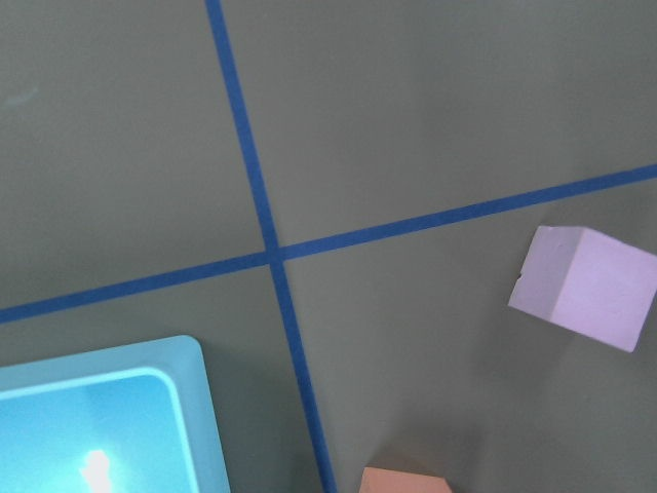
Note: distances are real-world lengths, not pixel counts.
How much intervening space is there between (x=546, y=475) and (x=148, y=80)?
0.406 meters

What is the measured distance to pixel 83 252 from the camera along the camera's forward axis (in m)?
0.325

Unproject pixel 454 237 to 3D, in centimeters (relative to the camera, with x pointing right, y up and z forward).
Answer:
(9.0, 0.8, 34.2)

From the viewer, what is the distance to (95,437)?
33.0 cm

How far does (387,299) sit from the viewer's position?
1.124 ft

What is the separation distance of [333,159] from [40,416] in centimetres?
26.9

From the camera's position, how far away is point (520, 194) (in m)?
0.344

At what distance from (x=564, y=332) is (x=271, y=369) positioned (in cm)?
21.7

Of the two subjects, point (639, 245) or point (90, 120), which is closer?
point (90, 120)

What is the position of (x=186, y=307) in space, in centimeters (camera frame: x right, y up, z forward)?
(-9.9, -4.1, 33.3)

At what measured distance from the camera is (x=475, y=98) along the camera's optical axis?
336 mm

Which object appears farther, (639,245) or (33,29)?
(639,245)

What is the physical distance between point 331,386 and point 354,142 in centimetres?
17.5

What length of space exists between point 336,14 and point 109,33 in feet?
0.497

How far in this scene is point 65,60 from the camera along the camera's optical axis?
314mm

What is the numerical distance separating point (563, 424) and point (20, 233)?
41.3 cm

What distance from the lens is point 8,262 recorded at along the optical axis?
0.322 meters

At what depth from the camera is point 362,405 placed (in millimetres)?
347

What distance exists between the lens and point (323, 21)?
32.4 centimetres

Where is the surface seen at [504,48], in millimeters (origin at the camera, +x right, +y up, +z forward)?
(124, 140, 334)
